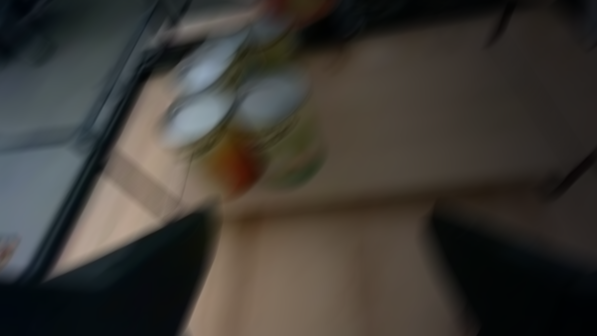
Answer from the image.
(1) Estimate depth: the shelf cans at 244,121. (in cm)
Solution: about 25.7 centimeters
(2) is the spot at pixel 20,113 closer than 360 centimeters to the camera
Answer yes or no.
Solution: yes
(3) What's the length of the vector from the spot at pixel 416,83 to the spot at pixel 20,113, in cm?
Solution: about 338.2 centimeters
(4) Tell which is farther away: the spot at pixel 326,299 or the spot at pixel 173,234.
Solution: the spot at pixel 326,299
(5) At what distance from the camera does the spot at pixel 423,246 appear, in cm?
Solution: about 30.2 centimeters
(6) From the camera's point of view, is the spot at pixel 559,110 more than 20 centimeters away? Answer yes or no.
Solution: yes
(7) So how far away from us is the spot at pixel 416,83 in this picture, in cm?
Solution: about 36.6 centimeters
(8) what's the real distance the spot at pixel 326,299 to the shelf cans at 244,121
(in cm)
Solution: about 18.6 centimeters
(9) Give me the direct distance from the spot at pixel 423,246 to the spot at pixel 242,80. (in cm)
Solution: about 26.4 centimeters
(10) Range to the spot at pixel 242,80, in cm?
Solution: about 34.4 centimeters
